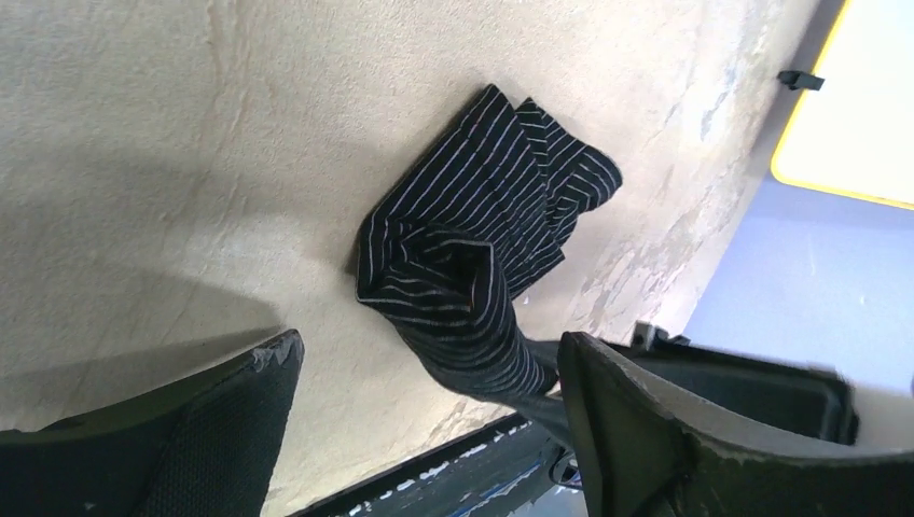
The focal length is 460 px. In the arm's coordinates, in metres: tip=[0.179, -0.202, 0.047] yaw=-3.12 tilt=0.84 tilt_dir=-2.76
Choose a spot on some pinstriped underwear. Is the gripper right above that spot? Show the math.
Pinstriped underwear: at (474, 259)
Spot straight below the gripper: (393, 310)
Offset right in the image ≈ 0.030 m
Offset up in the image ≈ 0.012 m
Image right, in the arm's axes = (cos(yaw), sin(yaw)) = (cos(-3.12), sin(-3.12)) = (-1.000, -0.022)
Image up, in the arm's axes = (-sin(yaw), cos(yaw)) = (0.022, -1.000)
Move = offset right × image right + offset up × image up = 0.030 × (-1.000, -0.022) + 0.012 × (0.022, -1.000) = (-0.030, -0.013) m
Target = tip + move = (0.179, -0.202) + (-0.030, -0.013) = (0.149, -0.215) m
Length of the move = √((-0.030)² + (-0.013)²) = 0.033 m
Lined up (within 0.02 m)? 0.033 ≥ 0.02, so no
